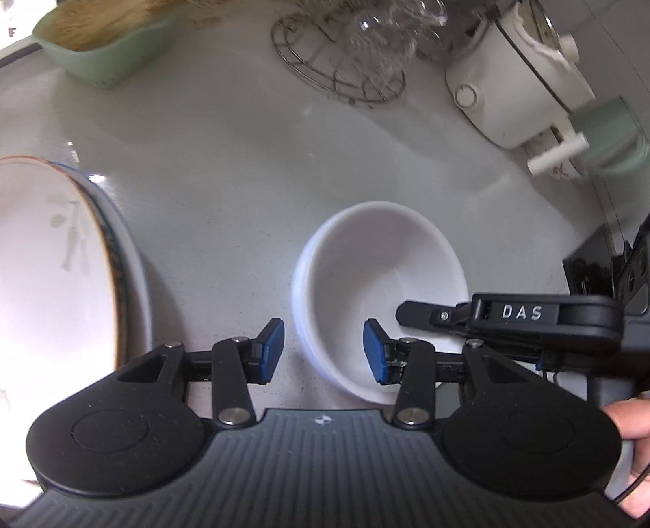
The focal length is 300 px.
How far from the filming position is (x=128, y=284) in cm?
13.5

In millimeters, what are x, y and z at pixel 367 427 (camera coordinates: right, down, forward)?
(9, 36, 56)

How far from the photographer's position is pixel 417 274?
0.202 metres

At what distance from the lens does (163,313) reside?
0.557 ft

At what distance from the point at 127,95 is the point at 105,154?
0.062 metres

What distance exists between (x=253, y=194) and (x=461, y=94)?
0.311 m

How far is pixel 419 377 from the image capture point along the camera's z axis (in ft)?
0.252

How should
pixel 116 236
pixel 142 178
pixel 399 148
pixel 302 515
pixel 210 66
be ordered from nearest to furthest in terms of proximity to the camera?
pixel 302 515 → pixel 116 236 → pixel 142 178 → pixel 210 66 → pixel 399 148

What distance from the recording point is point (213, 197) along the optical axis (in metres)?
0.203

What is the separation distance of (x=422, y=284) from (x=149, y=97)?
0.263 metres

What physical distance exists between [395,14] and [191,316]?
27.1 cm

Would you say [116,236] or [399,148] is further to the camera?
[399,148]

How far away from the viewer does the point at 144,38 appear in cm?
15.8

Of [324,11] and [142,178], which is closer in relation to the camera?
[142,178]

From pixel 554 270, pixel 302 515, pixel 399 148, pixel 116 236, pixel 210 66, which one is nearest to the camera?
pixel 302 515

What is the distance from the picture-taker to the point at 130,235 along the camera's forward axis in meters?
0.144

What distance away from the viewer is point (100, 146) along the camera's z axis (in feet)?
0.578

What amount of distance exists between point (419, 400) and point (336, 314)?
0.422 ft

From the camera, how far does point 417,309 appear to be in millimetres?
190

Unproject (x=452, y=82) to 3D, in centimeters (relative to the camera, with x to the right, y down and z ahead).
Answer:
(18.6, -24.9, 36.0)

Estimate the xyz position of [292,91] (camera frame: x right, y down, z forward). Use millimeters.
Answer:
(-29, -154, 257)

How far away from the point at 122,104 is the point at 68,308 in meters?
0.168

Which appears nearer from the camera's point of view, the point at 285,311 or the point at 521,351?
the point at 521,351
